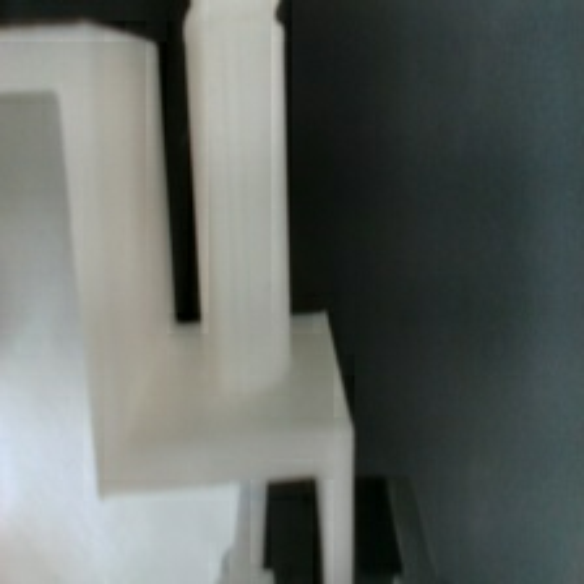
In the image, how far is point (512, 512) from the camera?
117 millimetres
